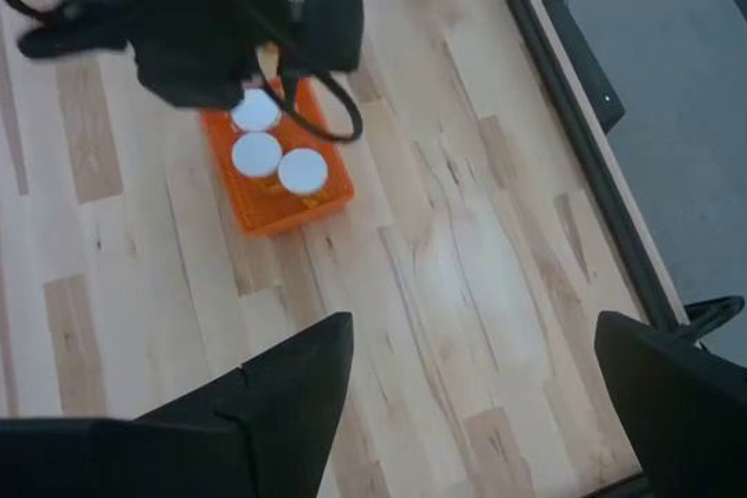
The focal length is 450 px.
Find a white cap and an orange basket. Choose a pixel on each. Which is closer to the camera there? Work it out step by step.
White cap: at (257, 147), depth ≈ 42.4 cm
Orange basket: at (273, 209), depth ≈ 47.7 cm
Compare the depths: 42.4 < 47.7
Closer to the camera: white cap
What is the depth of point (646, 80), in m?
1.543
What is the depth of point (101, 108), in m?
0.492
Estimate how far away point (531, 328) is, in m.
0.471
